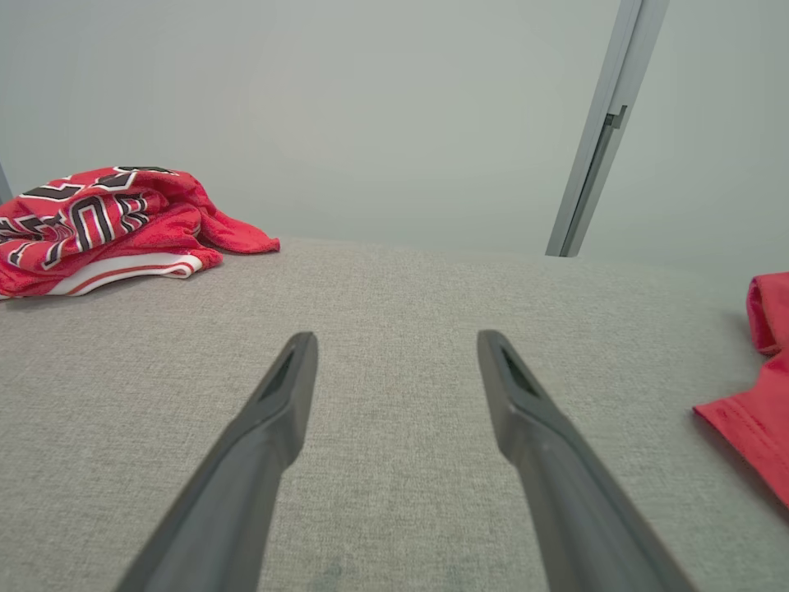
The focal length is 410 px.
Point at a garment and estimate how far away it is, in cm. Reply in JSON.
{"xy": [108, 224], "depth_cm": 27.8}
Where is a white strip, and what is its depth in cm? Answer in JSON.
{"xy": [174, 261], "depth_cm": 32.2}
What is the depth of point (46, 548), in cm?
14.9
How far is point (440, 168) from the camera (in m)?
0.646
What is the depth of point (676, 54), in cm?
56.8
